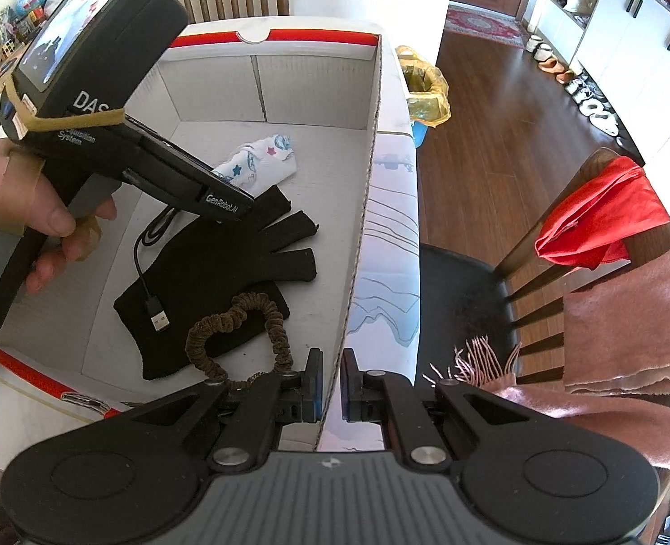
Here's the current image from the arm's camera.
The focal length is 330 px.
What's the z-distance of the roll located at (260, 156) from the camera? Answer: 25.8 centimeters.
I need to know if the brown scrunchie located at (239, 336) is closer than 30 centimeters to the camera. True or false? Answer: True.
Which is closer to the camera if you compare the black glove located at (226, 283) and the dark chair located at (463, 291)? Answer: The black glove.
